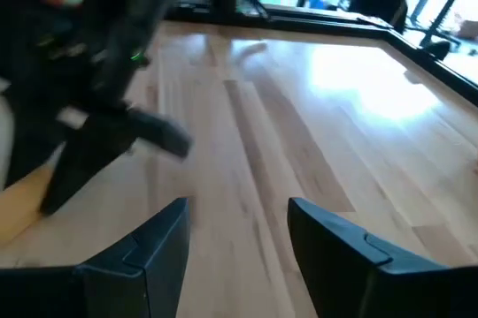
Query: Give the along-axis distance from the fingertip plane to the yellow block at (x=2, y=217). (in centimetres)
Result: 7
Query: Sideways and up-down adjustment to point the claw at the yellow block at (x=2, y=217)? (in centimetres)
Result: 16 left, 5 down
